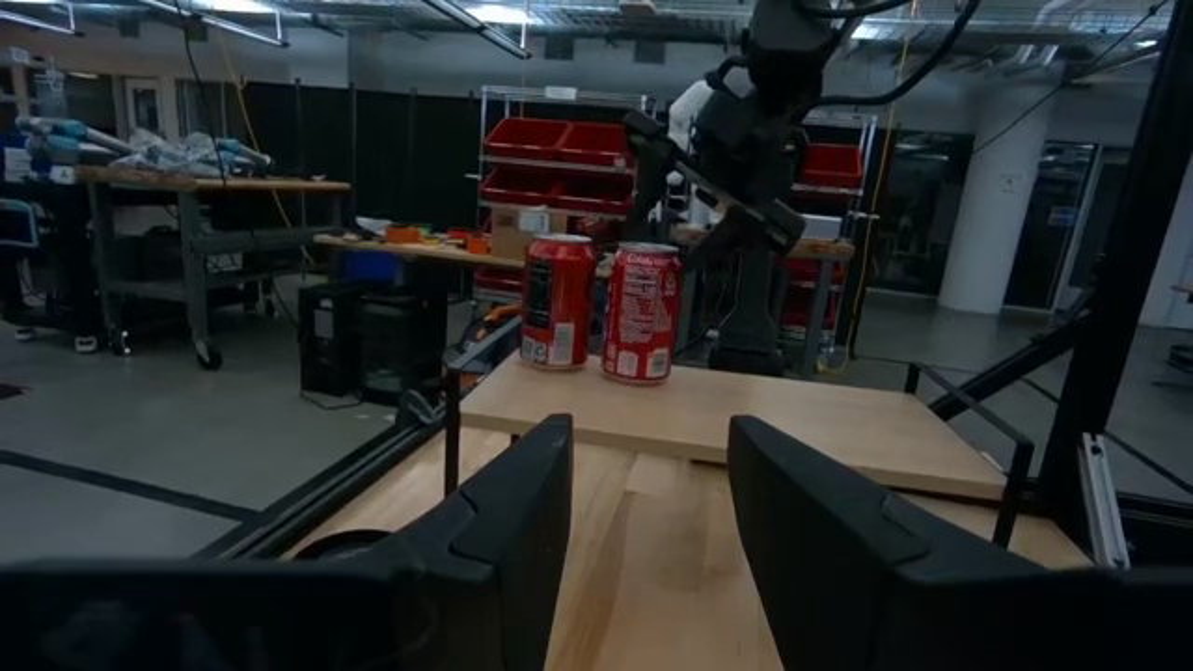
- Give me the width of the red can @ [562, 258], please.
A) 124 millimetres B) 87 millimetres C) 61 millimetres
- C
